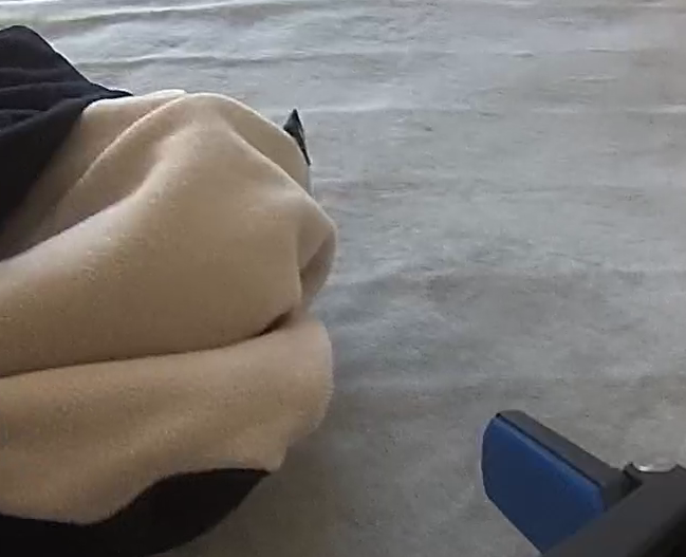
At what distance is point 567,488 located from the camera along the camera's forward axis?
0.348 ft

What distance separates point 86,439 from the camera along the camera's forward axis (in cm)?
17.9

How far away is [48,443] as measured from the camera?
0.584 feet

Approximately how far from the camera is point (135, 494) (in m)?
0.182

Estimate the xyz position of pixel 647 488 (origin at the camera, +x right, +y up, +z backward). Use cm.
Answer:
(3.7, -2.5, -8.8)

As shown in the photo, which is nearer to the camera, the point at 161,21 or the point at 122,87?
the point at 122,87

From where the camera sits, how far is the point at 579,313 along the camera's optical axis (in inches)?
11.86

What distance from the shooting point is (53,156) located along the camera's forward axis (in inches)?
9.01

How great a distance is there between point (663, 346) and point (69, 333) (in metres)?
0.218

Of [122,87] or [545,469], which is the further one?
[122,87]

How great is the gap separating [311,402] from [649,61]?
34.5 centimetres

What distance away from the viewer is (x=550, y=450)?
0.113m

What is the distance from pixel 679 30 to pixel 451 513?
14.82 inches

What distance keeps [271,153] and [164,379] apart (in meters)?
0.087

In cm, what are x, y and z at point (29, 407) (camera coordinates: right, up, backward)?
(-7.5, -3.2, -17.9)

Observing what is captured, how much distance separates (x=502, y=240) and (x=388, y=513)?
13.7 centimetres

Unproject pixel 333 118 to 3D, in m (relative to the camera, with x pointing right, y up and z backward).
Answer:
(-0.004, 0.080, -0.393)

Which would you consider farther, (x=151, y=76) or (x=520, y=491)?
(x=151, y=76)

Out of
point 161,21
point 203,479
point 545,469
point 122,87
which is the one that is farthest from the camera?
point 161,21

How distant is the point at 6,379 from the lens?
0.597ft

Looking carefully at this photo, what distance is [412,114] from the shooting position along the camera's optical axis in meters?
0.397

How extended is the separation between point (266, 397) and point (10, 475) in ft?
0.221

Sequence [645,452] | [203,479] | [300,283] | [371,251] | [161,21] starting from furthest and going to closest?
[161,21], [371,251], [645,452], [300,283], [203,479]
